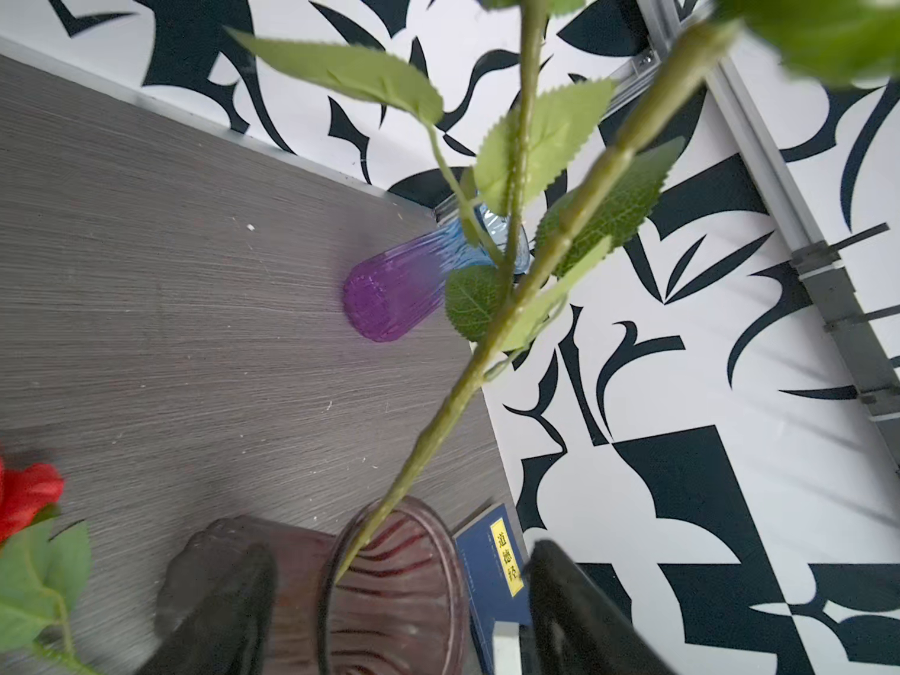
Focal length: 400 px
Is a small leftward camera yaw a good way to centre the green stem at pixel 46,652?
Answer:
yes
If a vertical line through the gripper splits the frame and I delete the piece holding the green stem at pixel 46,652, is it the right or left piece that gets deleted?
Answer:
left
